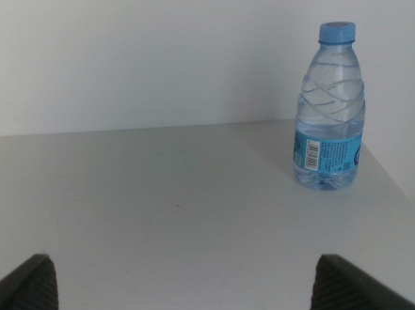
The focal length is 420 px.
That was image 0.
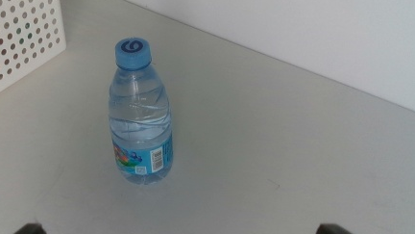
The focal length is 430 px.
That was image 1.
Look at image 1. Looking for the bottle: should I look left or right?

left

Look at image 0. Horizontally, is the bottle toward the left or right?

right

